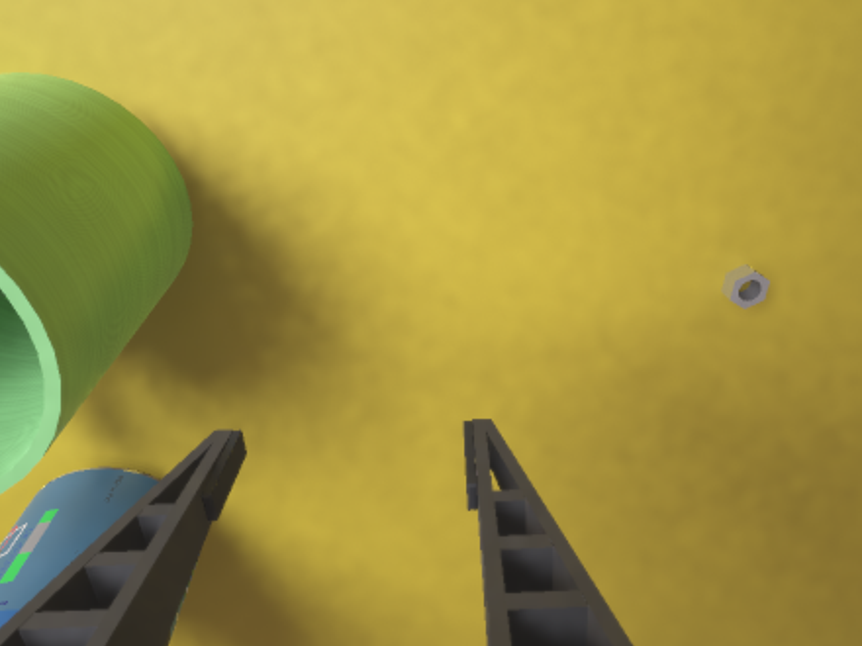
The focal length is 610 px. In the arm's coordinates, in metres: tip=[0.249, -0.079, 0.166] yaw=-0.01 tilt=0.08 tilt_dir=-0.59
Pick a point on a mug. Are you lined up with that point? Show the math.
Mug: pixel (55, 251)
Going straight down, the gripper lands at: (372, 236)
Offset right in the picture: about -0.057 m
Offset up in the picture: about 0.029 m (measured parallel to the ground, though from here the point appears below the landing spot)
Picture right, in the arm's axes = (cos(yaw), sin(yaw)) = (cos(-0.01), sin(-0.01)) = (1.000, -0.010)
Picture up, in the arm's axes = (-sin(yaw), cos(yaw)) = (0.010, 1.000)
Move = offset right * picture right + offset up * picture up = -0.057 * (1.000, -0.010) + 0.029 * (0.010, 1.000) = (-0.057, 0.030) m
Goal = tip + move = (0.249, -0.079) + (-0.057, 0.030) = (0.192, -0.049) m
Length of the move = sqrt((-0.057)^2 + 0.030^2) = 0.064 m
Lined up (within 0.02 m)? 0.064 >= 0.02, so no
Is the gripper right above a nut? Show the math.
Nut: pixel (751, 292)
Going straight down, the gripper lands at: (372, 236)
Offset right in the picture: about 0.133 m
Offset up in the picture: about -0.030 m
Picture right, in the arm's axes = (cos(yaw), sin(yaw)) = (cos(-0.01), sin(-0.01)) = (1.000, -0.010)
Picture up, in the arm's axes = (-sin(yaw), cos(yaw)) = (0.010, 1.000)
Move = offset right * picture right + offset up * picture up = 0.133 * (1.000, -0.010) + (-0.030) * (0.010, 1.000) = (0.133, -0.031) m
Goal = tip + move = (0.249, -0.079) + (0.133, -0.031) = (0.382, -0.110) m
Length of the move = sqrt(0.133^2 + (-0.031)^2) = 0.137 m
Lined up (within 0.02 m)? 0.137 >= 0.02, so no
